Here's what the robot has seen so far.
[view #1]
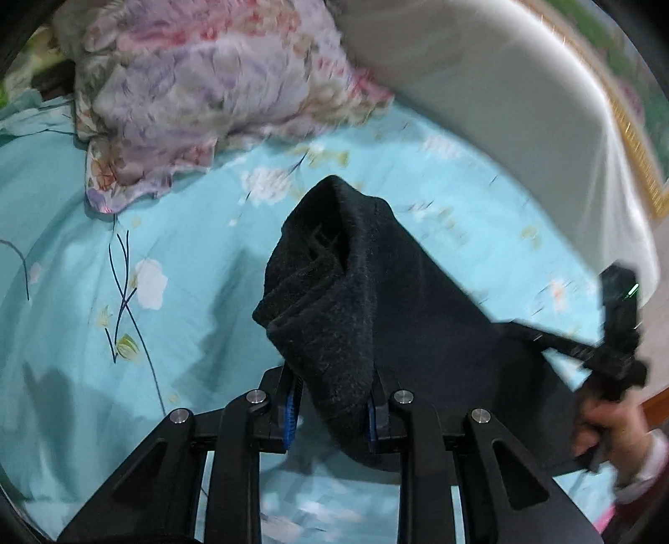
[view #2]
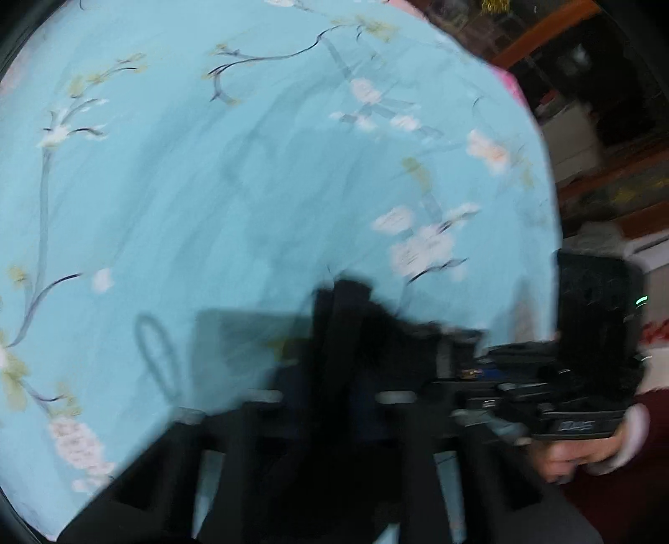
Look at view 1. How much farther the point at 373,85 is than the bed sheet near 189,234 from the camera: 20 centimeters.
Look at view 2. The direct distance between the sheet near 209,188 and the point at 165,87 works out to 9 centimeters.
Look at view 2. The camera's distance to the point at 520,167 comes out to 23 centimeters.
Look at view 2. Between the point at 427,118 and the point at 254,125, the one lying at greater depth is the point at 427,118.
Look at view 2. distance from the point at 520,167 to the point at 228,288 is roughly 34 centimeters
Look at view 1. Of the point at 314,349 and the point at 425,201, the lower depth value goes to the point at 314,349.
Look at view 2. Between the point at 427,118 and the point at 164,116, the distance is 21 centimeters.
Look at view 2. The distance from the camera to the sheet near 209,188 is 12 centimeters.
